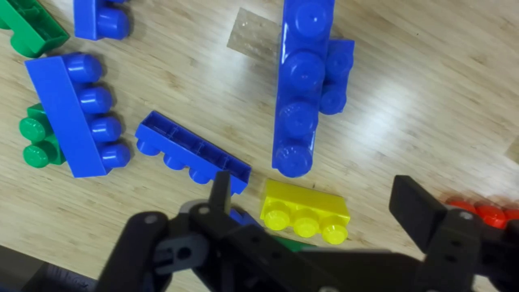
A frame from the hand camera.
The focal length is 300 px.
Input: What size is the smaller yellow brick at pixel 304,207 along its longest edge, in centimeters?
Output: approx. 9.6 centimeters
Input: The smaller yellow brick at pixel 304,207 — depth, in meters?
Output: approx. 0.320 meters
